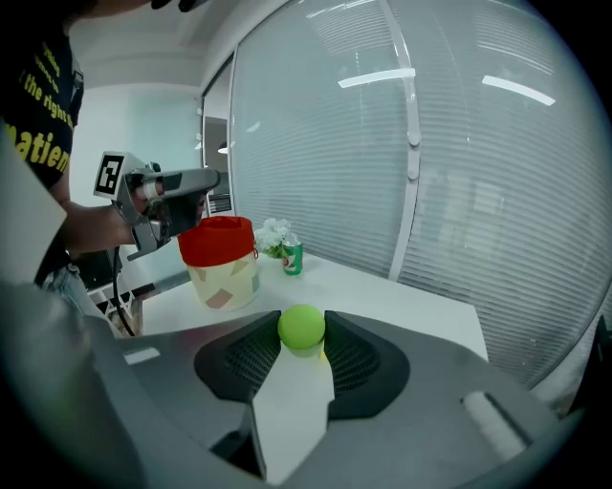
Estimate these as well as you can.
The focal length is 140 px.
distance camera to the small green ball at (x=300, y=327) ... 3.8 inches
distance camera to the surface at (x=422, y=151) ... 11.9 inches
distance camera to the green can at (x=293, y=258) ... 17.1 inches
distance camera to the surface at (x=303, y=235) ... 26.7 inches
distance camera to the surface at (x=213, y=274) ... 10.6 inches
